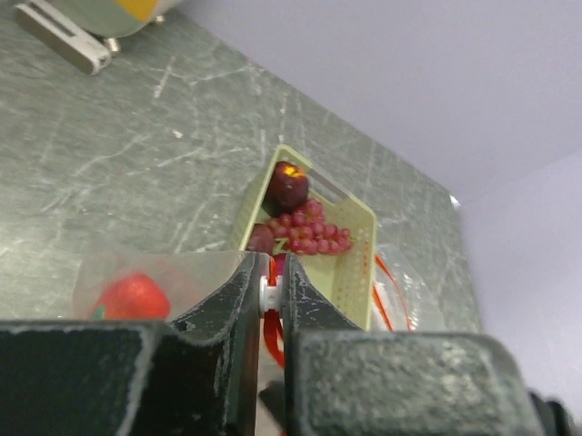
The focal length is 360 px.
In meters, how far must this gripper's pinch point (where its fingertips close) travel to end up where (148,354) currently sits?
0.114

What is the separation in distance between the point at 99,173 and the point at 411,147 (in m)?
0.730

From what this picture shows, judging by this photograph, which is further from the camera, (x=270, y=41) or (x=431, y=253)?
(x=431, y=253)

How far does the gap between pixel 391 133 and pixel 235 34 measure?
1.401 ft

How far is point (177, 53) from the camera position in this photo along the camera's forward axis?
0.589 meters

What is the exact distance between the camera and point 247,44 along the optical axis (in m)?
0.686

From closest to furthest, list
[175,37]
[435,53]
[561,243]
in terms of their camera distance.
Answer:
[175,37]
[435,53]
[561,243]

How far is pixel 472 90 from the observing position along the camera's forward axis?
0.738 meters

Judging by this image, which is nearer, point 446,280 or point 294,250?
point 294,250

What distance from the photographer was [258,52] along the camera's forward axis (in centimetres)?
69.8

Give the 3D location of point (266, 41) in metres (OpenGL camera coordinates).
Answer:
(-0.044, 0.343, -0.677)

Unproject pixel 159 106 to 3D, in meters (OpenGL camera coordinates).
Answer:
(-0.191, 0.167, -0.519)

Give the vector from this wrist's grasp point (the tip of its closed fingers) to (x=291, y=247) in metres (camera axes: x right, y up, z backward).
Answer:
(0.001, -0.018, -0.342)

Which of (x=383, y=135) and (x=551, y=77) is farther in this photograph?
(x=383, y=135)

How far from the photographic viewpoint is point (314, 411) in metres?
0.030

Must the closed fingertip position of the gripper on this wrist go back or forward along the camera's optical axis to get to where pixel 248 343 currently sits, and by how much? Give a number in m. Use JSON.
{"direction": "back", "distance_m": 0.065}

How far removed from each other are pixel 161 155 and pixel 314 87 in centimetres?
41.0

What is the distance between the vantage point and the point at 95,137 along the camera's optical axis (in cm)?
43.8

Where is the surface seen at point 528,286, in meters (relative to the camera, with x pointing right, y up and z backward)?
(0.560, -0.155, -0.827)

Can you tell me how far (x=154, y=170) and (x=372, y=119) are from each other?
1.787 ft

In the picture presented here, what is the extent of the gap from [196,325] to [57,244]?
1.184 feet

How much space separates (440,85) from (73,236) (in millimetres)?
718

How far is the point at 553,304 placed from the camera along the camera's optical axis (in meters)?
0.774

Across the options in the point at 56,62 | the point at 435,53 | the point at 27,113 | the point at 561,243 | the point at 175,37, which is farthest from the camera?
the point at 561,243

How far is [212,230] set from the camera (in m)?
0.487

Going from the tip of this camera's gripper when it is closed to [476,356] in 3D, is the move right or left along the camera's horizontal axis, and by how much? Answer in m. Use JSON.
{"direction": "right", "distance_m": 0.016}

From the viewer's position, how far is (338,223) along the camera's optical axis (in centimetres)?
60.1
